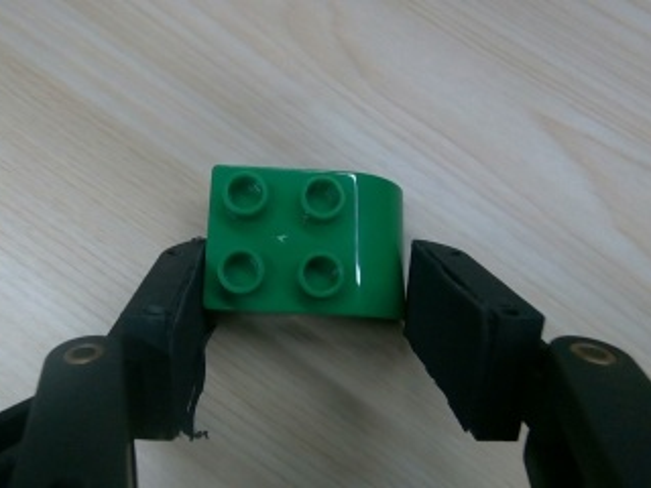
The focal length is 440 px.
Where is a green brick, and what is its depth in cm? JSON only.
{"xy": [304, 224], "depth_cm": 8.6}
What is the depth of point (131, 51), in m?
0.12
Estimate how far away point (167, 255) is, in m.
0.09
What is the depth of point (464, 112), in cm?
12.5
